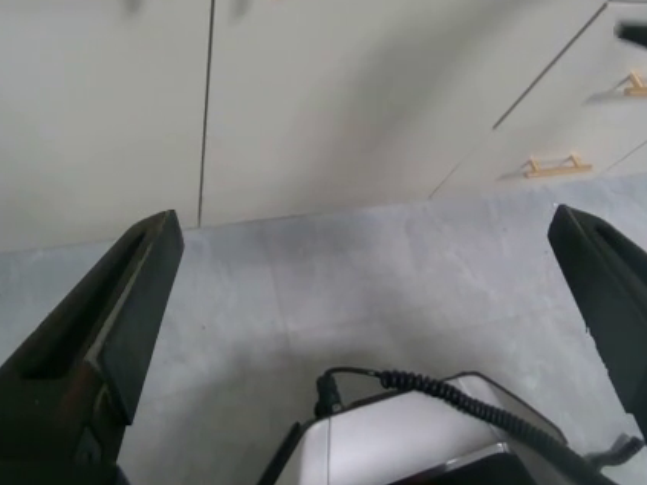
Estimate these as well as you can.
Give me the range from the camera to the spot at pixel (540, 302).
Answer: 96.7 centimeters
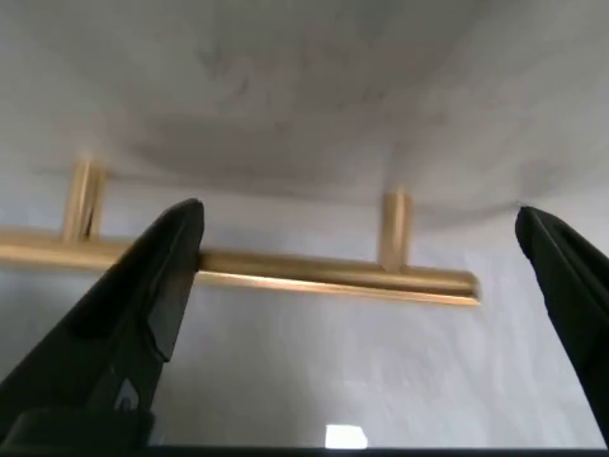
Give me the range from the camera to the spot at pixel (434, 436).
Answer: 49.4 centimeters
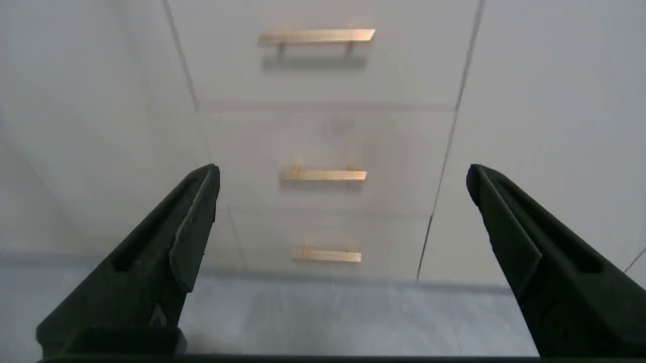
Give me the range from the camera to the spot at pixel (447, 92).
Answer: 46.7 centimeters
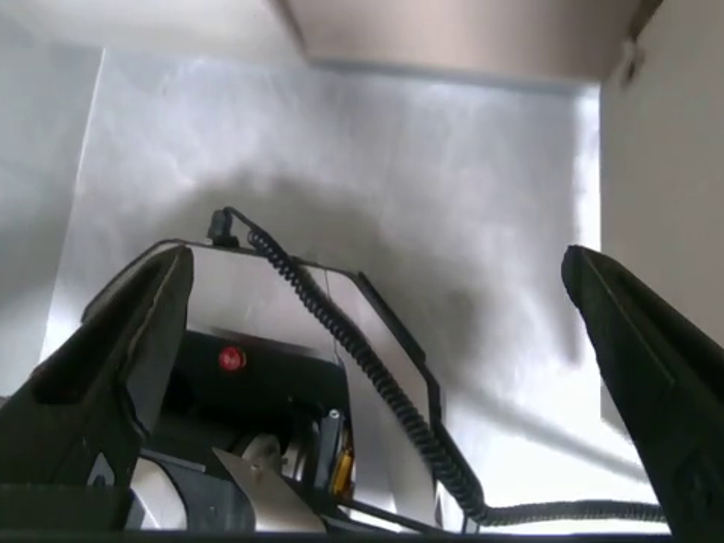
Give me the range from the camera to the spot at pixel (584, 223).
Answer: 68.5 centimeters
